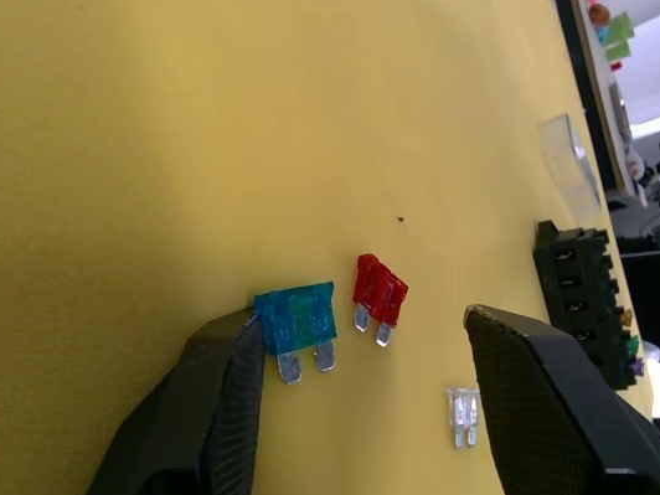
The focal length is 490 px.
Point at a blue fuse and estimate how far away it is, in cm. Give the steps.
Pixel: (297, 320)
Edge pixels: (264, 340), (335, 328)
Size in pixels = √((335 − 264)² + (340 − 328)²) = 72 px
Real size ≈ 1.4 cm
Depth = focal length × real size ÷ size in pixels = 490 × 1.4 ÷ 72 = 9.5 cm
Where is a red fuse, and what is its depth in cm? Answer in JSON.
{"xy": [377, 290], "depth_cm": 12.5}
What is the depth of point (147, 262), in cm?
8.3
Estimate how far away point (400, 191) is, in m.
0.157
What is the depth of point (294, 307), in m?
0.091
